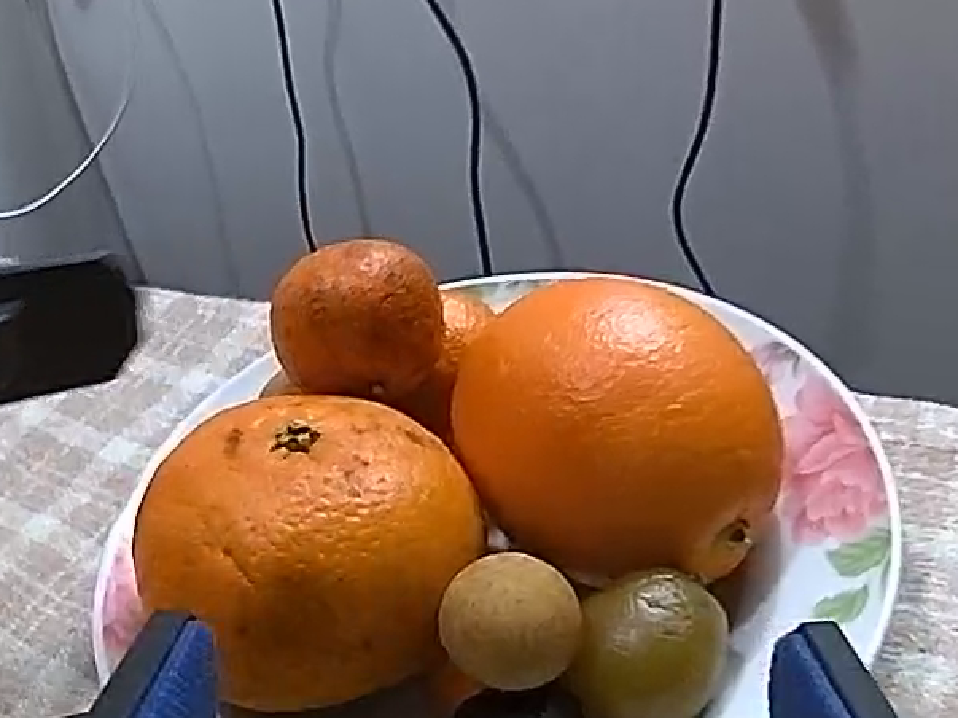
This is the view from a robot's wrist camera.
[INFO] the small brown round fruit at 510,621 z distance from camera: 16 cm
